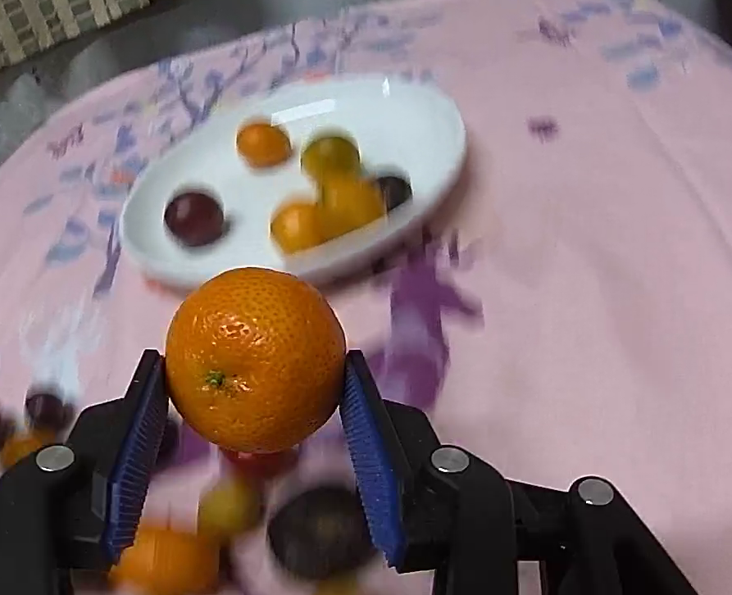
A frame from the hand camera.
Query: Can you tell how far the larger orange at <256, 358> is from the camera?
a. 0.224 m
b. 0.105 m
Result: b.
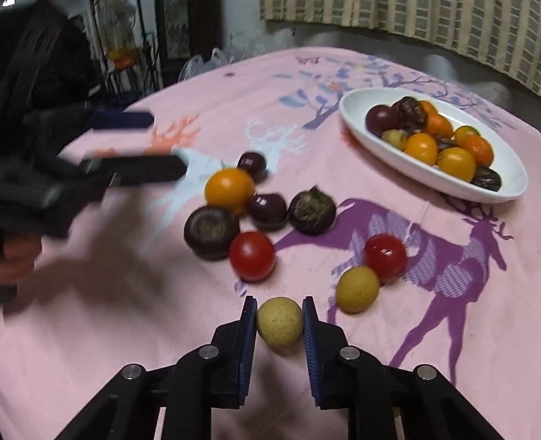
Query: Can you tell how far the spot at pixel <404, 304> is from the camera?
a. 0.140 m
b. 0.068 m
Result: a.
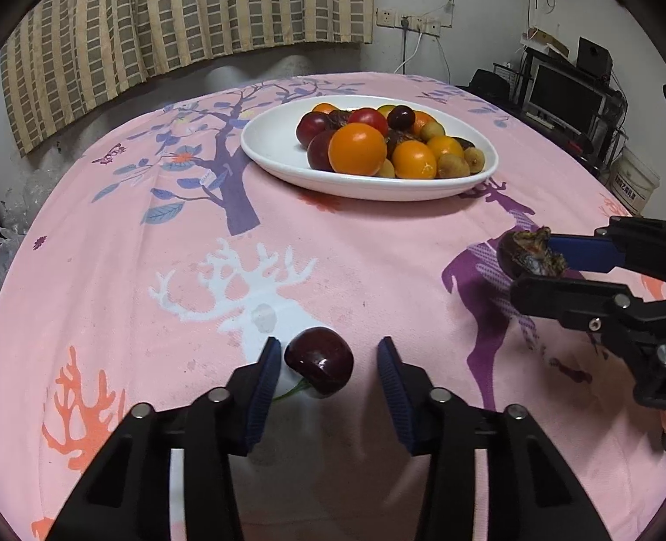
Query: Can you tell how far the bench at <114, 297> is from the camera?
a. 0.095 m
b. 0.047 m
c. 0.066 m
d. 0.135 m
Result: d.
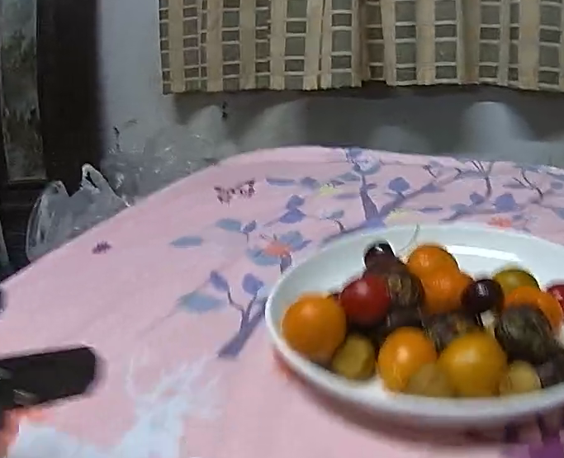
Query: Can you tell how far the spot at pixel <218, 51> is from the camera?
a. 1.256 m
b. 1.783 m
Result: a.
